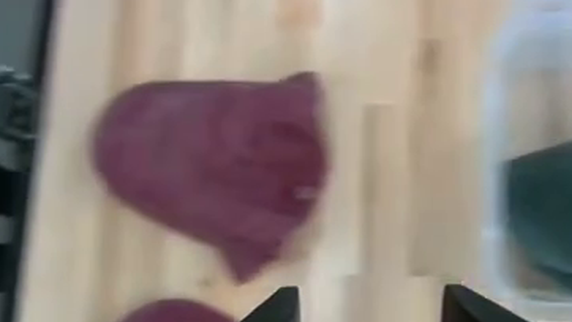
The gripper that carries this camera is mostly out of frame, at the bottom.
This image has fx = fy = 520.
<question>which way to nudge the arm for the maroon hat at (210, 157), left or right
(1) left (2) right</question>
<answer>1</answer>
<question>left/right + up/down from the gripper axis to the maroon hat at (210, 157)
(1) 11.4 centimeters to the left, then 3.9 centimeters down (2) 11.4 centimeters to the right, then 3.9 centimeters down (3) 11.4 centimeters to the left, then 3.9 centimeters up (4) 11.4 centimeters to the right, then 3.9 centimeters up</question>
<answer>1</answer>
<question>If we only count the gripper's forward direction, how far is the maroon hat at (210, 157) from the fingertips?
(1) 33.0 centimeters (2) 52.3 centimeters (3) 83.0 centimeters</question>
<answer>1</answer>
